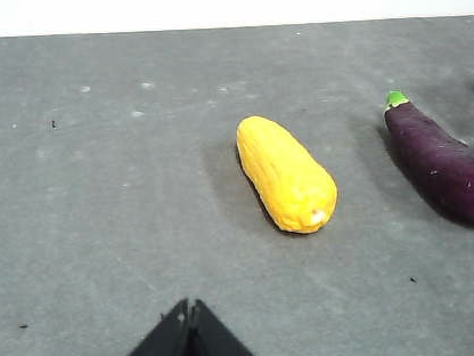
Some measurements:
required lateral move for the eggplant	Right.
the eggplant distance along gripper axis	20.7 cm.
